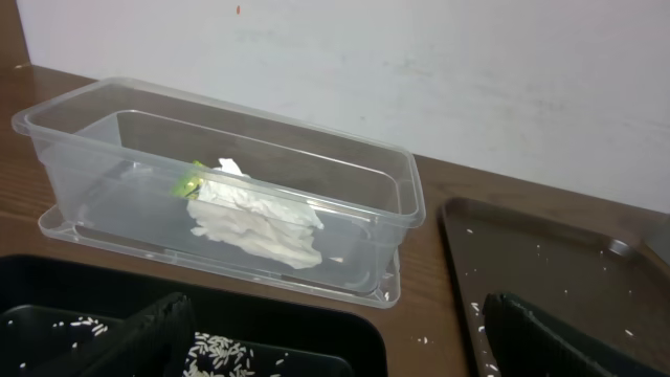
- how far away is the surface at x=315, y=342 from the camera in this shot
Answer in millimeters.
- 254 millimeters.
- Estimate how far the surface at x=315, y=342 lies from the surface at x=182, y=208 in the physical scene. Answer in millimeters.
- 151 millimeters.
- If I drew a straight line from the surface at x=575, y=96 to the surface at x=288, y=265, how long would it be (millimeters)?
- 563 millimeters.
